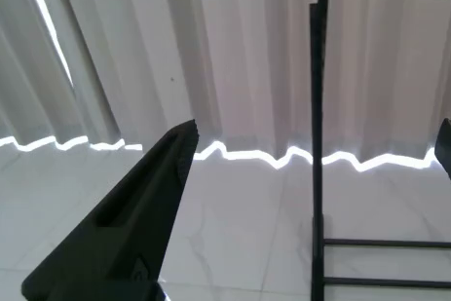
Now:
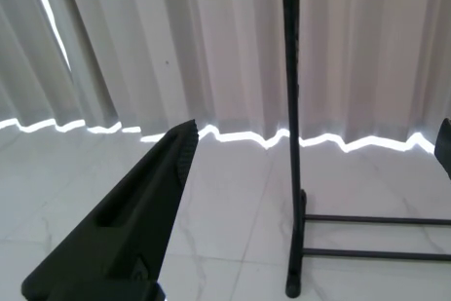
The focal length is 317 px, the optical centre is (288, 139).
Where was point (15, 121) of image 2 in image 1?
[12, 139]
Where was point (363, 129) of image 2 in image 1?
[379, 146]
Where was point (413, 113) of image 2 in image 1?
[431, 128]
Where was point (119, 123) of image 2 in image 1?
[122, 139]
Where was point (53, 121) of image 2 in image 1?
[52, 138]
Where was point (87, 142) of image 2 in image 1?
[90, 161]
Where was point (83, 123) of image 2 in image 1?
[85, 139]
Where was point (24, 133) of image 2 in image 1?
[23, 153]
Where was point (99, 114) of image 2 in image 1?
[103, 130]
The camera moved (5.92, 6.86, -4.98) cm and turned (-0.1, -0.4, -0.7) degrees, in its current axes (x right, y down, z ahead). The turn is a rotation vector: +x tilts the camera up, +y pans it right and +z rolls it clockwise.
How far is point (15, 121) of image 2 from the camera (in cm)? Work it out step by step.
Match in image 1: (12, 139)
Lens distortion: small
Corrected for the turn = (12, 139) rotated by (0.1, 0.4, 0.7) degrees = (16, 135)
Shift in y = 135 - 121 = 14 px
Pixels from centre = 135 - 139 = -4 px
Depth = (focal length * move down - pixels from centre * move ahead) / shift = (317 * 6.86 - (-4) * (-4.98)) / 14 = (2174.62 - 19.92) / 14 = 2154.7 / 14 = 153.9 cm
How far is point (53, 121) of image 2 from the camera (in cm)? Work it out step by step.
Match in image 1: (52, 138)
Lens distortion: small
Corrected for the turn = (52, 138) rotated by (0.1, 0.4, 0.7) degrees = (55, 135)
Shift in y = 135 - 121 = 14 px
Pixels from centre = 135 - 139 = -4 px
Depth = (focal length * move down - pixels from centre * move ahead) / shift = (317 * 6.86 - (-4) * (-4.98)) / 14 = (2174.62 - 19.92) / 14 = 2154.7 / 14 = 153.9 cm
